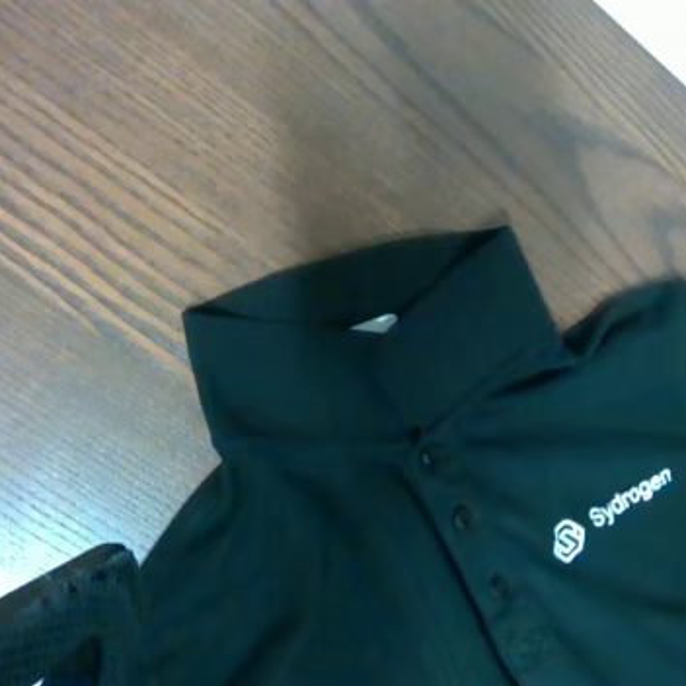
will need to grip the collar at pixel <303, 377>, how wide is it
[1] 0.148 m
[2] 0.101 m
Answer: 2
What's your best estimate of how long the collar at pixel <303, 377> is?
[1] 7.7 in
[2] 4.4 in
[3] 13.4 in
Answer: 1
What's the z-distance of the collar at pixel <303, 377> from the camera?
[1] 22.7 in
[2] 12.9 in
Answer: 2
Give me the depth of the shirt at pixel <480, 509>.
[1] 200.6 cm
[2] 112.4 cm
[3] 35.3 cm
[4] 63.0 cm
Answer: 3
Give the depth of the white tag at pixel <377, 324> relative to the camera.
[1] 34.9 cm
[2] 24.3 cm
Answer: 1
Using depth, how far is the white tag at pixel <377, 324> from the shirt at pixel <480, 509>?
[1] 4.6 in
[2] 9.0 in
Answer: 1
